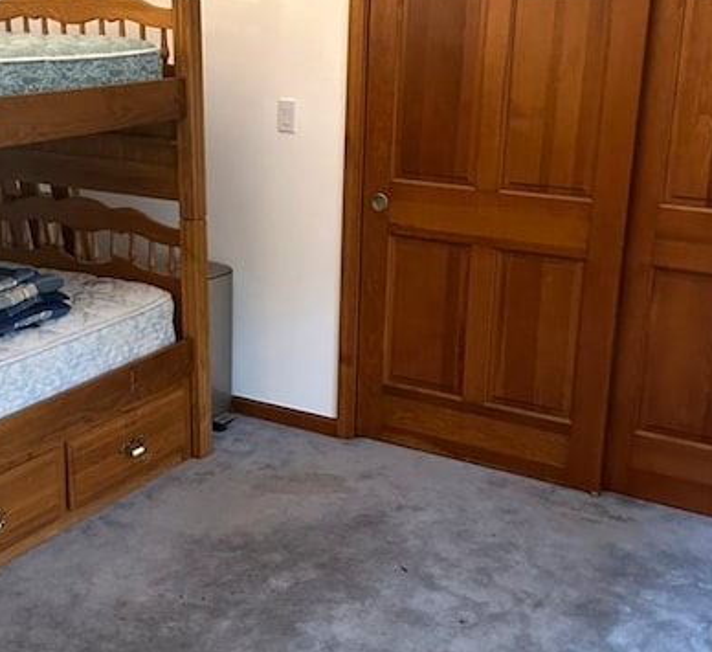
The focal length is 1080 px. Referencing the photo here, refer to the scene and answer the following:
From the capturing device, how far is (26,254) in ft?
11.6

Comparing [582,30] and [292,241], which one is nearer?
[582,30]

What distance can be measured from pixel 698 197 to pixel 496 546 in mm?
1101

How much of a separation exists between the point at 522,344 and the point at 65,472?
141 centimetres

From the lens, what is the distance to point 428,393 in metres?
3.53

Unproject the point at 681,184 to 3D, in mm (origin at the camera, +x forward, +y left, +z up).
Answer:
(3030, -889, 388)

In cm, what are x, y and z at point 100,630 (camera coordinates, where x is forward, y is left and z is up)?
(253, 61, -72)

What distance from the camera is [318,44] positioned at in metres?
3.35

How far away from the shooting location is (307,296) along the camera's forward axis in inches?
142

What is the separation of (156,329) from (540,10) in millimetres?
1438

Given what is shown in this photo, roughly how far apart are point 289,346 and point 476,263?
0.74m

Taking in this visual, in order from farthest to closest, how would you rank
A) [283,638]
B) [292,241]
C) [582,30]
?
[292,241] > [582,30] > [283,638]

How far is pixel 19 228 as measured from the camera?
11.7ft

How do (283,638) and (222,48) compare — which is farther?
(222,48)

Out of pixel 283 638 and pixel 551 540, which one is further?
pixel 551 540

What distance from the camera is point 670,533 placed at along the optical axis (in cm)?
313

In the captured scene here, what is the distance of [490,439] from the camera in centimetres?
347

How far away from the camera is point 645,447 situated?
3.28 metres

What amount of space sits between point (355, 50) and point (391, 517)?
1.40m

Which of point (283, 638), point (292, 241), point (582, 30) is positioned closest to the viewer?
point (283, 638)

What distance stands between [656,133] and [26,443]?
6.19ft

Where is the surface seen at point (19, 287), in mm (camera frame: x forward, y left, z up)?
(2916, 927, 106)

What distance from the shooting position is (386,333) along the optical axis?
354 cm
